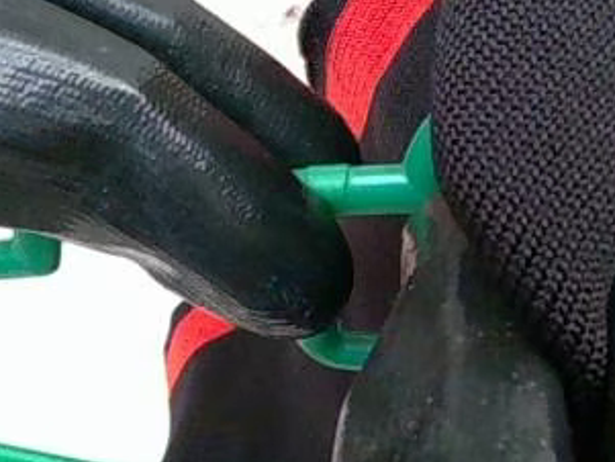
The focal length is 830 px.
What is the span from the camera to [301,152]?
0.357 feet

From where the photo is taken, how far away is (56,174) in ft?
0.29

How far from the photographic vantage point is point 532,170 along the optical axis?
6.0 cm

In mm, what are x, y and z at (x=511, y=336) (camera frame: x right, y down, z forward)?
(15, 8, 58)

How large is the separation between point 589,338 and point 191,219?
47mm

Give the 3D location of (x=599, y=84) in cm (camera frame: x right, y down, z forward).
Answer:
(2.3, -1.1, 6.1)

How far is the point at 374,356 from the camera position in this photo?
6.3 cm

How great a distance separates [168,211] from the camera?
0.297 ft

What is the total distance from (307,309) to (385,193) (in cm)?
1.7

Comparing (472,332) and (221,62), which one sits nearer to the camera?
(472,332)

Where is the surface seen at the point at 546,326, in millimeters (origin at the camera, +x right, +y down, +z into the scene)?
(18, 7, 59)

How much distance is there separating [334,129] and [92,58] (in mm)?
35

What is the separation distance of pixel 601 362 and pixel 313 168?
0.05 metres

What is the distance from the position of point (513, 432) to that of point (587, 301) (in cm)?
1.2

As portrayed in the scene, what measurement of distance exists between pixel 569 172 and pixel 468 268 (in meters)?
0.01

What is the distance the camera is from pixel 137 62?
94 millimetres

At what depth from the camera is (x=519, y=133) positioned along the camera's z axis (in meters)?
0.06

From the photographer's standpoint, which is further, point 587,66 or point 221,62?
point 221,62

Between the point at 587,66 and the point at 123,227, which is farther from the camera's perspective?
the point at 123,227

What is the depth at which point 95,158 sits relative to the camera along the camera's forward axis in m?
0.09

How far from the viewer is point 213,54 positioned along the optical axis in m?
0.11
